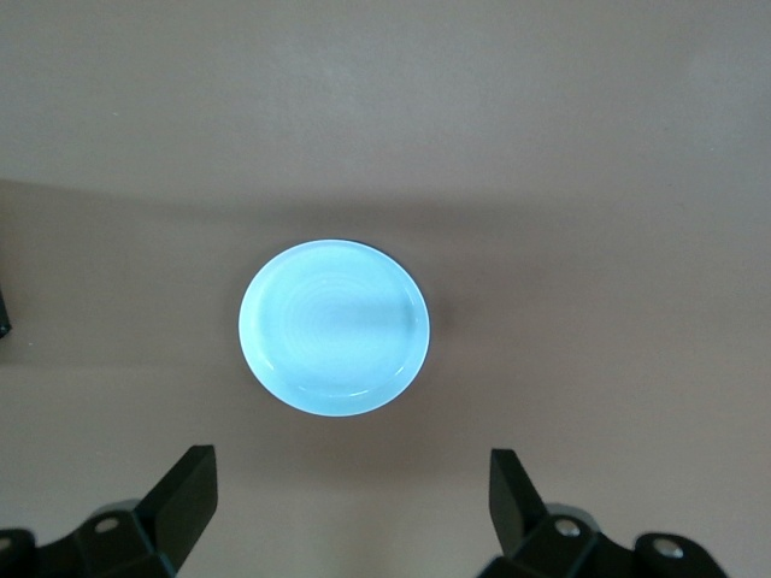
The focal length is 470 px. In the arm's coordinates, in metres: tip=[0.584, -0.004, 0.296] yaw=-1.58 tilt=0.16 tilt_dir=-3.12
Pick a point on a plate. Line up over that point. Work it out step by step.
Plate: at (334, 329)
Spot straight below the gripper: (372, 269)
Error right in the image ≈ -0.040 m
Error up in the image ≈ -0.063 m
Image right, in the arm's axes = (cos(yaw), sin(yaw)) = (cos(-1.58), sin(-1.58)) = (-0.009, -1.000)
Image up, in the arm's axes = (-sin(yaw), cos(yaw)) = (1.000, -0.009)
Move = error right · image right + error up · image up = -0.040 · (-0.009, -1.000) + (-0.063) · (1.000, -0.009) = (-0.063, 0.041) m
New position = tip + move = (0.584, -0.004) + (-0.063, 0.041) = (0.521, 0.037) m
Distance to move = √((-0.063)² + 0.041²) = 0.075 m
Already lined up (within 0.02 m)? 0.075 ≥ 0.02, so no
